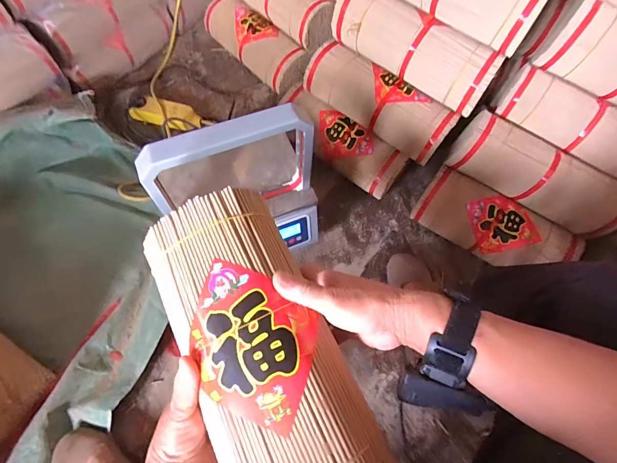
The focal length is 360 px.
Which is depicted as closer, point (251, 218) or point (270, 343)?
point (270, 343)

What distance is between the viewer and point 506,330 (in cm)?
27.6

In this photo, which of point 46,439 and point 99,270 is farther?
point 99,270

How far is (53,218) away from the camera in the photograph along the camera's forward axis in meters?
0.763

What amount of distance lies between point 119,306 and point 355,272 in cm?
49.6

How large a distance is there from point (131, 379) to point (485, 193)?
779 mm

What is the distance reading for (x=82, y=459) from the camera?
58.7 cm

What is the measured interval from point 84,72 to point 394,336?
960mm

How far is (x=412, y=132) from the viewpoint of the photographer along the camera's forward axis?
27.94 inches

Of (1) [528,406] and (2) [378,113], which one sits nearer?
(1) [528,406]

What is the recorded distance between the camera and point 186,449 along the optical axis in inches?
12.32

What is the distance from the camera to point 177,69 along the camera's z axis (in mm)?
1018

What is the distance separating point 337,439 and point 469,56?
0.640 meters

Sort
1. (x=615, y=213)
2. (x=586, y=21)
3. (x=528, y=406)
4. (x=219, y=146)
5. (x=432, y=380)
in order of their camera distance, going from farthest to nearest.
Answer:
(x=615, y=213) > (x=586, y=21) > (x=219, y=146) > (x=432, y=380) > (x=528, y=406)

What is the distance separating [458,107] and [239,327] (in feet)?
1.940

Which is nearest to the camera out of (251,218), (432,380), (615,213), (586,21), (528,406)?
(528,406)

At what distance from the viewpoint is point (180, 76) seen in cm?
100.7

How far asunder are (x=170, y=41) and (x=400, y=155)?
75.9cm

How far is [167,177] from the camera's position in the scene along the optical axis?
65.9 centimetres

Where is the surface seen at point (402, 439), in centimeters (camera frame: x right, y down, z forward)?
(17.6, 39.0, 66.7)

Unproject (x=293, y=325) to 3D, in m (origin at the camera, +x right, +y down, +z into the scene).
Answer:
(-0.013, 0.081, 0.308)

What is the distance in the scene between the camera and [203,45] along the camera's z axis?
42.01 inches

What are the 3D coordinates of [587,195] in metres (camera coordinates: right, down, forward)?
(0.535, -0.068, 0.684)
